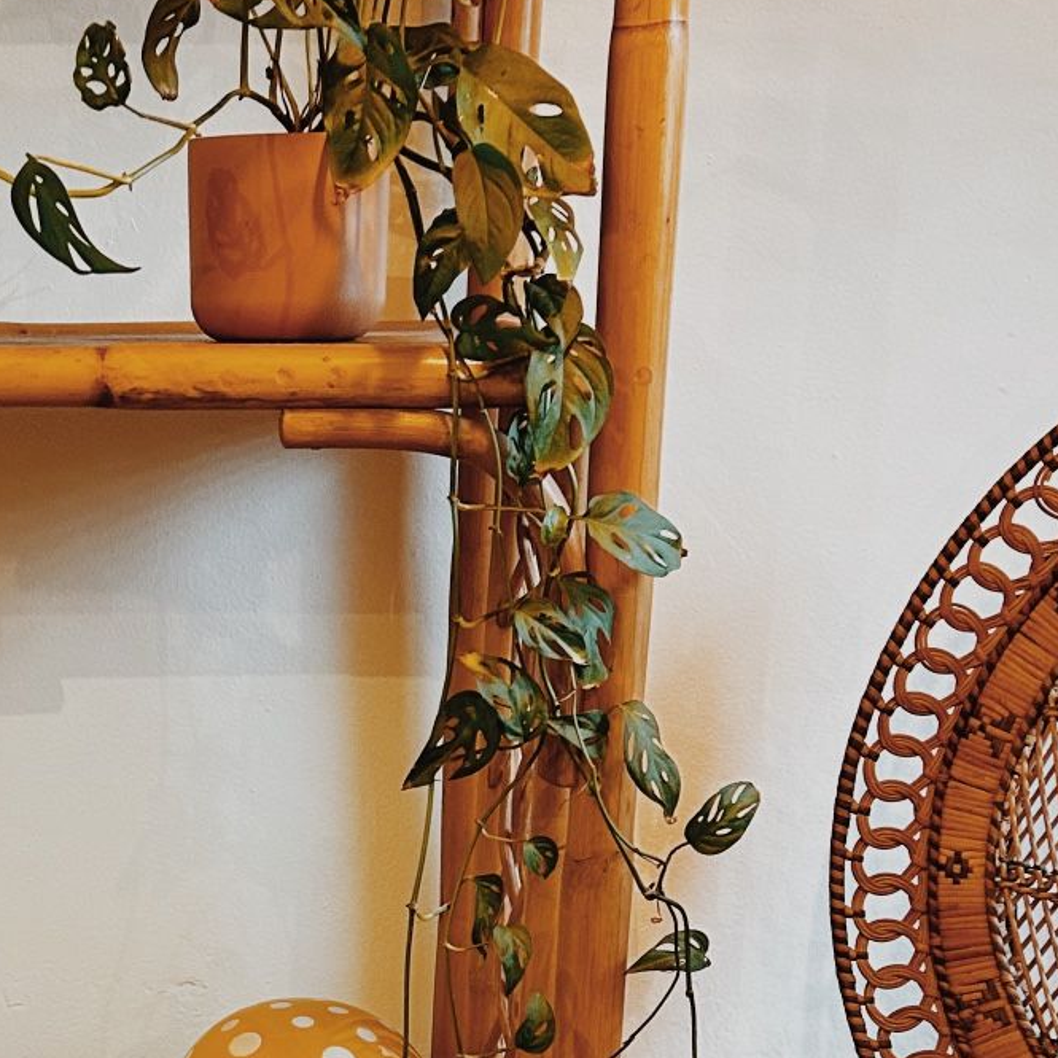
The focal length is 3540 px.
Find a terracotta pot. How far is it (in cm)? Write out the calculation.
Pixel: (282, 242)
Opposite edges: (198, 140), (358, 336)
Apparent size = sqrt((358 - 198)^2 + (336 - 140)^2) = 253 px
Real size ≈ 15.7 cm
Distance = focal length * real size / apparent size = 3540 * 15.7 / 253 = 219.7 cm
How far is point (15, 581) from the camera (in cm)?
260.8
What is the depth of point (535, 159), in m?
2.10
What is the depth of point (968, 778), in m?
2.34
